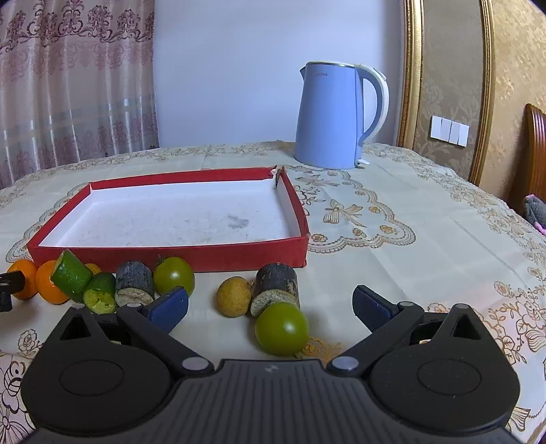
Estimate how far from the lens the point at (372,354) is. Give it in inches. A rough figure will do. Around 2in.
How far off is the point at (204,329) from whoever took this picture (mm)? Looks like 178mm.
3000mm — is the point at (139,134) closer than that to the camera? Yes
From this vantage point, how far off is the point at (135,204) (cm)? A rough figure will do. It's roughly 35cm from the lens.
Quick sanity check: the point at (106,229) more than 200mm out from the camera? Yes
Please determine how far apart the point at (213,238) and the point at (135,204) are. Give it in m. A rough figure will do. 0.16m
